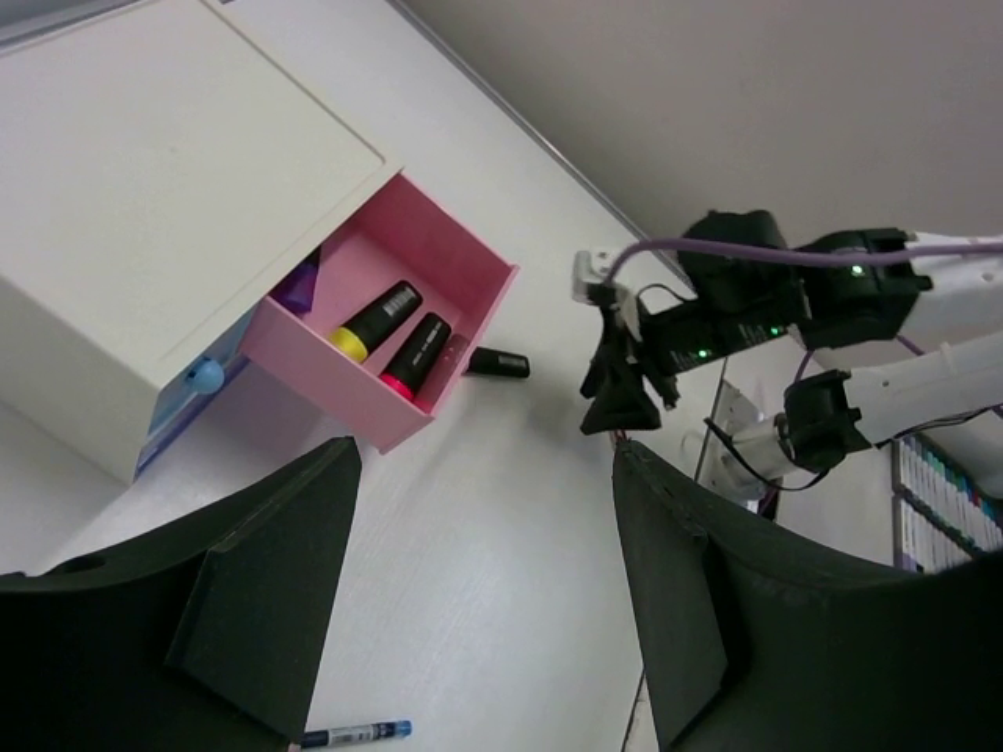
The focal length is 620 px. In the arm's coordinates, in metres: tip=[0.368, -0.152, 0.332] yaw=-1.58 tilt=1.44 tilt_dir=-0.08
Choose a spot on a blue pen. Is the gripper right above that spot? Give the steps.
Blue pen: pixel (392, 729)
Going straight down, the gripper lands at: (254, 641)
Gap right in the picture ≈ 0.097 m
Gap up in the picture ≈ -0.048 m
Picture right, in the arm's axes = (cos(yaw), sin(yaw)) = (cos(-1.58), sin(-1.58)) = (-0.009, -1.000)
Picture up, in the arm's axes = (-sin(yaw), cos(yaw)) = (1.000, -0.009)
Move = gap right × picture right + gap up × picture up = 0.097 × (-0.009, -1.000) + (-0.048) × (1.000, -0.009) = (-0.049, -0.097) m
Goal = tip + move = (0.368, -0.152) + (-0.049, -0.097) = (0.319, -0.249) m
Length of the move = √((-0.049)² + (-0.097)²) = 0.109 m
Lined up (within 0.02 m)? 0.109 ≥ 0.02, so no
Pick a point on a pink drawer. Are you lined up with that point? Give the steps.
Pink drawer: pixel (398, 238)
Going straight down, the gripper lands at: (254, 641)
Gap right in the picture ≈ 0.033 m
Gap up in the picture ≈ 0.270 m
Picture right, in the arm's axes = (cos(yaw), sin(yaw)) = (cos(-1.58), sin(-1.58)) = (-0.009, -1.000)
Picture up, in the arm's axes = (-sin(yaw), cos(yaw)) = (1.000, -0.009)
Move = gap right × picture right + gap up × picture up = 0.033 × (-0.009, -1.000) + 0.270 × (1.000, -0.009) = (0.270, -0.035) m
Goal = tip + move = (0.368, -0.152) + (0.270, -0.035) = (0.638, -0.187) m
Length of the move = √(0.270² + (-0.035)²) = 0.272 m
Lined up (within 0.02 m)? 0.272 ≥ 0.02, so no
